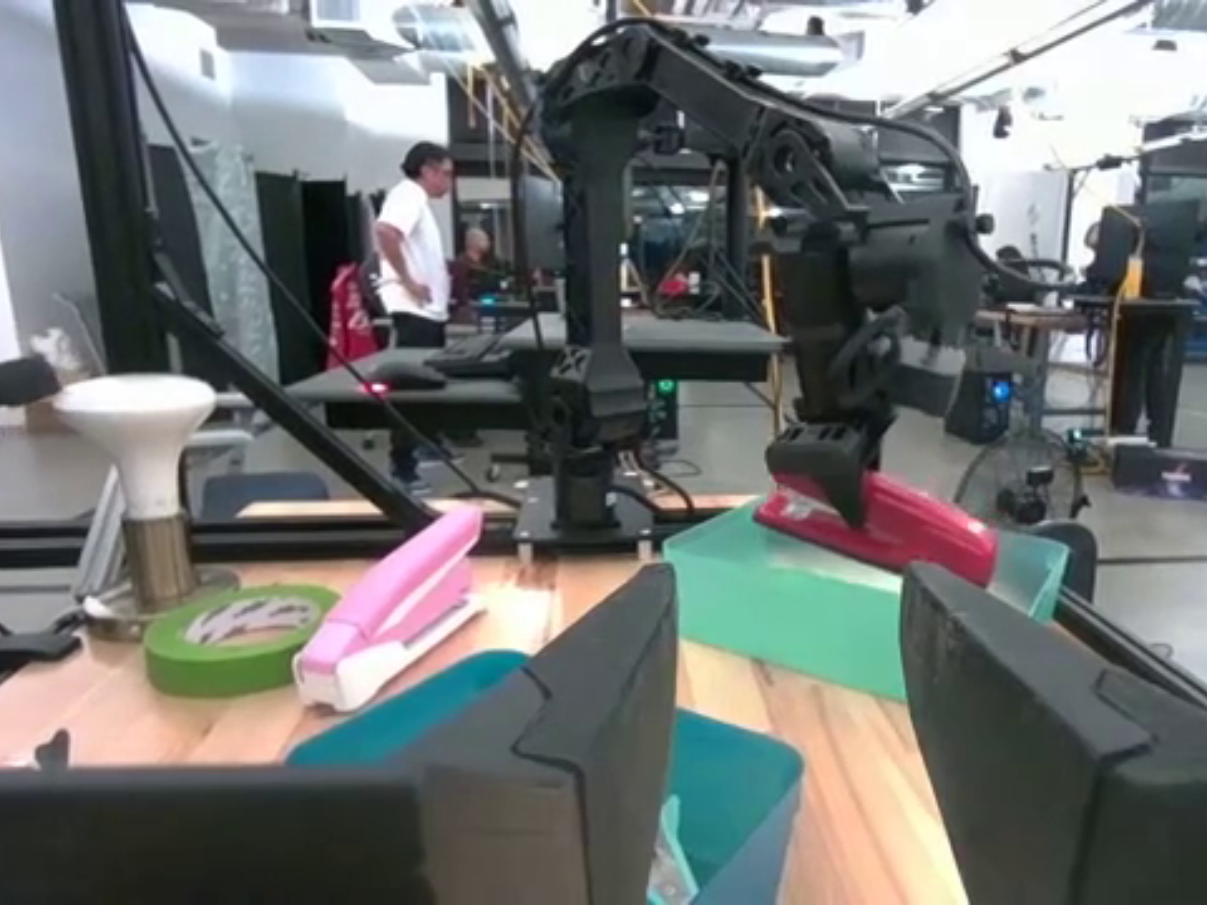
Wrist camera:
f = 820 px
> If one arm comes in from the left edge of the photo and another from the right, which arm is nearer to the pink stapler, left or right?
left
> Would pulling the pink stapler to the left bring it closer to the centre of the photo?
no
